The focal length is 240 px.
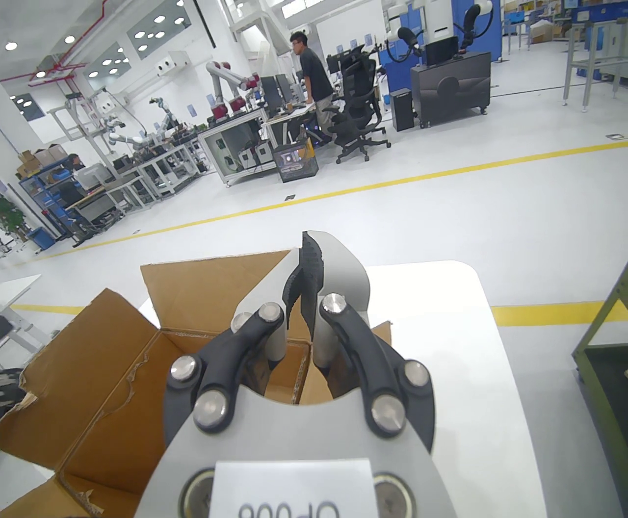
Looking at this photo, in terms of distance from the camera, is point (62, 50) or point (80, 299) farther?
point (62, 50)

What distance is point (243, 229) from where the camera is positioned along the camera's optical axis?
2.433 meters

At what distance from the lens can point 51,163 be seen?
3.994 meters

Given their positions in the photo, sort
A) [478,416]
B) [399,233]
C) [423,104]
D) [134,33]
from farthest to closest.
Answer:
[134,33], [423,104], [399,233], [478,416]

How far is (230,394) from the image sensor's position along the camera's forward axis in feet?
0.197

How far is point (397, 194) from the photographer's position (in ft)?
6.495

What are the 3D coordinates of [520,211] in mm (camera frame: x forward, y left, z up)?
(1362, -1331, 242)

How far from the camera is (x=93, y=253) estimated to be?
3.534m

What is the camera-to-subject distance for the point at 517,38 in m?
4.381

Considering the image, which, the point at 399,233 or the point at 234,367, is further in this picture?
the point at 399,233

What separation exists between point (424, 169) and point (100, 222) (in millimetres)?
5639

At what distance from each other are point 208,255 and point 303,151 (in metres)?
1.659

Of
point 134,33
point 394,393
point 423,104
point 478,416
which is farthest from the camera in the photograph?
point 134,33

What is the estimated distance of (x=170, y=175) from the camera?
4.688 m

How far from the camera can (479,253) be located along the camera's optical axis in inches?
48.70

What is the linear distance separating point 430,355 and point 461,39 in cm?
418.7

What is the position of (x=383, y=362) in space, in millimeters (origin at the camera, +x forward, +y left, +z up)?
(68, -23, -33)

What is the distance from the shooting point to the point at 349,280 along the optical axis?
0.334ft

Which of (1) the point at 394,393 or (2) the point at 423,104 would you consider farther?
(2) the point at 423,104

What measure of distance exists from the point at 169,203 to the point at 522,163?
5.003 m

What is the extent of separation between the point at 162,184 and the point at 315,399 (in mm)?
5529

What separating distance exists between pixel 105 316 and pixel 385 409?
1.437ft

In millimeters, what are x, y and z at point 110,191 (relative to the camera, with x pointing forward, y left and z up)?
(4250, 3608, 1104)
